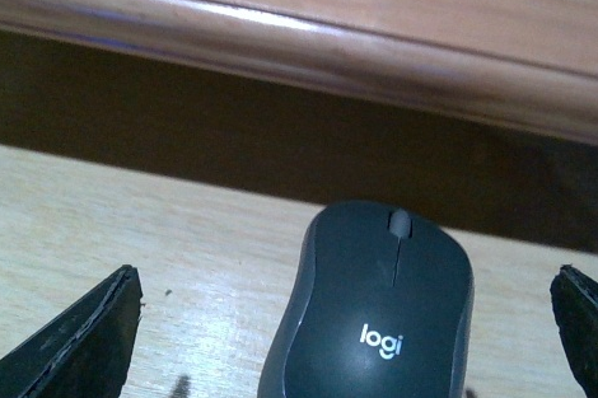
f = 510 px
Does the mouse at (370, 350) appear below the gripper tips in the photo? yes
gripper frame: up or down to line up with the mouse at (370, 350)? down
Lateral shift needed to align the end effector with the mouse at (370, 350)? 1.1 centimetres to the right
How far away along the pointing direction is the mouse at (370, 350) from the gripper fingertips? approximately 1.7 centimetres
